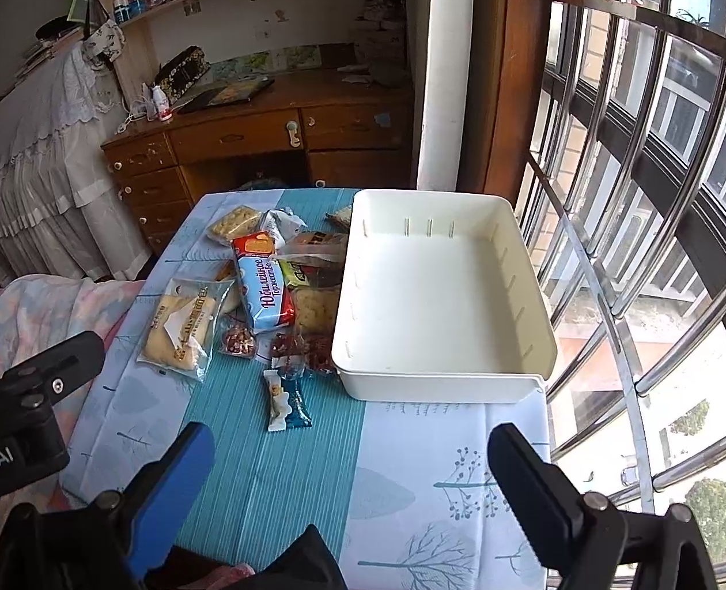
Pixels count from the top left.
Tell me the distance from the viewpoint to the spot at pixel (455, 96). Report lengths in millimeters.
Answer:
Roughly 711 mm from the viewpoint.
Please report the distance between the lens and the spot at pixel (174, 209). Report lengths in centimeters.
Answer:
Close to 128.6 cm.
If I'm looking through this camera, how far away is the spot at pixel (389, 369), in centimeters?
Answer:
Roughly 43.2 cm from the viewpoint.
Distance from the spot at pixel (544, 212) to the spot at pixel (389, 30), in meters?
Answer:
Around 0.956 m.
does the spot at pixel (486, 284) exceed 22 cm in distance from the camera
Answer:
yes
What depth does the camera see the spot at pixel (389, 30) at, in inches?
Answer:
It's roughly 42.0 in from the lens.
